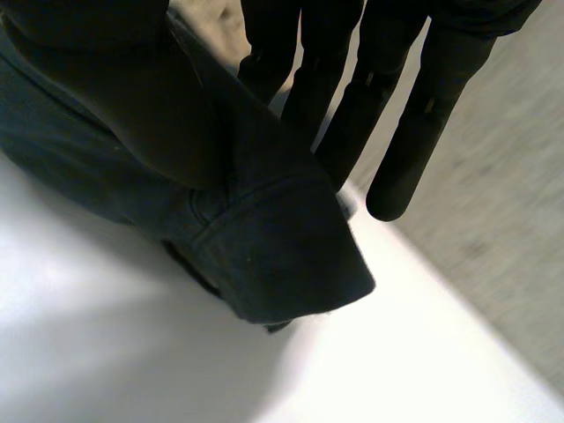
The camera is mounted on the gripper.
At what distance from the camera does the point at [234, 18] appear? 621 mm
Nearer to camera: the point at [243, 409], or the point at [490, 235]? the point at [243, 409]
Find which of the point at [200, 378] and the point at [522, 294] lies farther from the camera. the point at [522, 294]
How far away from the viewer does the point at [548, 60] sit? 482 mm
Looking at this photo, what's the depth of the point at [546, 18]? 482 mm
